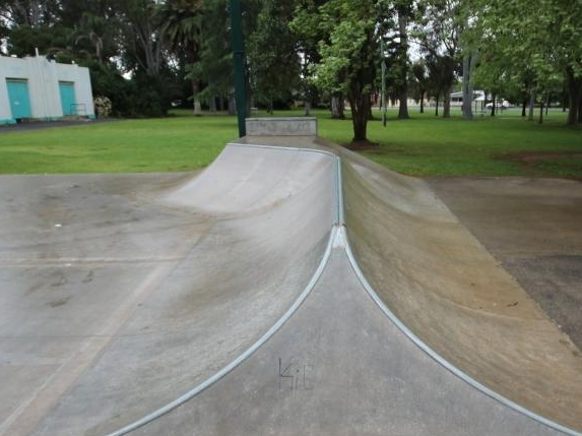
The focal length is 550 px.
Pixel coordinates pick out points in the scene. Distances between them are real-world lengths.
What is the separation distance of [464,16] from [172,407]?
56.6 ft

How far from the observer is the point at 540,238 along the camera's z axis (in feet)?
26.6

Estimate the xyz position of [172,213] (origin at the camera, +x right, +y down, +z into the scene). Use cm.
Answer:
(-209, -6, 1016)

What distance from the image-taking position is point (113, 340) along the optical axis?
4.88 meters

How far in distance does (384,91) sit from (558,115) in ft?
128

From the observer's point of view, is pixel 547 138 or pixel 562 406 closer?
pixel 562 406

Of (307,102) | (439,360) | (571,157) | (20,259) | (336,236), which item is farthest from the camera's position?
(307,102)

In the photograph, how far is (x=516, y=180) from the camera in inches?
551

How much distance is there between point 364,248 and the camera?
5.23 metres

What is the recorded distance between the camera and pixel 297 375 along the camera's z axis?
342 cm

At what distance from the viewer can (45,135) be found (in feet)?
102

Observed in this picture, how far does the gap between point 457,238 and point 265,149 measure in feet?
17.2

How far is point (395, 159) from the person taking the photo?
19.4 metres

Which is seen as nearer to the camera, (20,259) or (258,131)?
(20,259)

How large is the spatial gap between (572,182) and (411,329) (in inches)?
461

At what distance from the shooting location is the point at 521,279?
6194mm

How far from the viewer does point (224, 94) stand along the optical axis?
4922 centimetres

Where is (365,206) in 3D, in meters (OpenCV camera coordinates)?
(1.03, -0.15, 7.47)

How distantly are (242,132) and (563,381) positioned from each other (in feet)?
41.4

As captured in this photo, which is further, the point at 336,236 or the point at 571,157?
the point at 571,157

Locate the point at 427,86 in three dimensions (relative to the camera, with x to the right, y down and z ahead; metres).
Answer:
(15.71, -14.94, 62.52)

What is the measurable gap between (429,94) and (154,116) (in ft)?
130

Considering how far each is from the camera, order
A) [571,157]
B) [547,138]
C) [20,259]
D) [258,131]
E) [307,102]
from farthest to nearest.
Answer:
[307,102] > [547,138] > [571,157] > [258,131] > [20,259]
